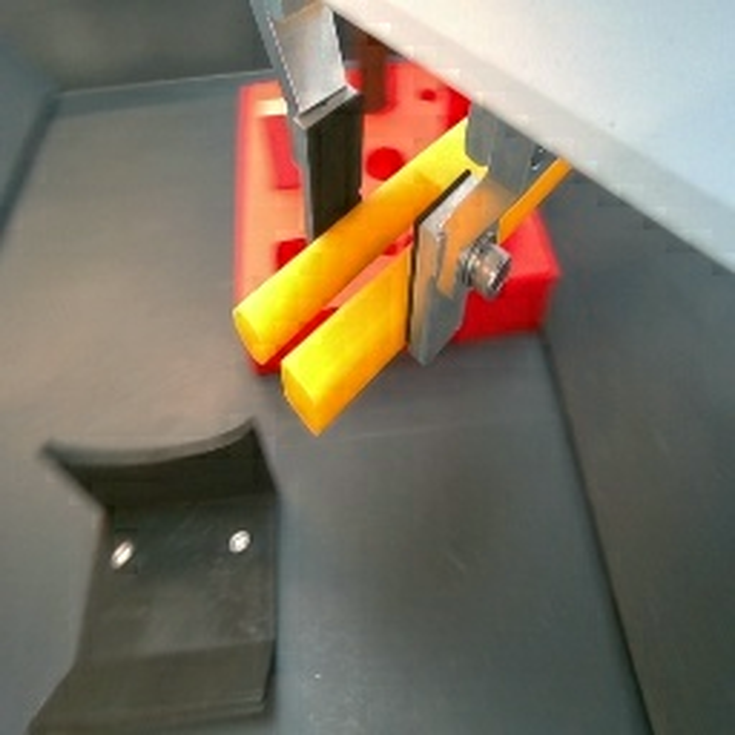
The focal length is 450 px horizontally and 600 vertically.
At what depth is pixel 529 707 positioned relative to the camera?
9.87 inches

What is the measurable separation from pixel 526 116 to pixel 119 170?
0.509 meters

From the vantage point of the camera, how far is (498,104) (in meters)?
0.067

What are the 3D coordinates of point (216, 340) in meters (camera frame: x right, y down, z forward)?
(-0.117, -0.017, 0.370)

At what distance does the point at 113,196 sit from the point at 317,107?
410 millimetres

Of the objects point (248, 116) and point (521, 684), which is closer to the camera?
point (521, 684)

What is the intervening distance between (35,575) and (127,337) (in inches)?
5.84

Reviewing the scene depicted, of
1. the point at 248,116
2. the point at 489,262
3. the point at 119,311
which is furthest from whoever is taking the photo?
the point at 248,116

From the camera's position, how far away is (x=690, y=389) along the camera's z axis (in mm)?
261

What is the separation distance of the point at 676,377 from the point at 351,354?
244 mm

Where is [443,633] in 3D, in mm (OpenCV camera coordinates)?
(51, 121, 269)

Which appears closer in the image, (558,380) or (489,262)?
(489,262)

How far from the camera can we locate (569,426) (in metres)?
0.321

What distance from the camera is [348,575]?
0.937ft

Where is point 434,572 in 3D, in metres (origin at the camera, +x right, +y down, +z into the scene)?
(0.048, 0.098, 0.285)

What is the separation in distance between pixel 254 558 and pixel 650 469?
0.248 metres

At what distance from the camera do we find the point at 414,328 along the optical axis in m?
0.122

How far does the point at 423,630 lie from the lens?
27.0 cm

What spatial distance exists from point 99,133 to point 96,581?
392 mm

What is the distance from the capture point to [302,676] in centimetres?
26.2

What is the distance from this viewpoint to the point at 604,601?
0.896 ft

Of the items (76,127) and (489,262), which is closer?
(489,262)

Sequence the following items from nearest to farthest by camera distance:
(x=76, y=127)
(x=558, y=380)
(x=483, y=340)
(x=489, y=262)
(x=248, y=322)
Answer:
(x=489, y=262) → (x=248, y=322) → (x=558, y=380) → (x=483, y=340) → (x=76, y=127)
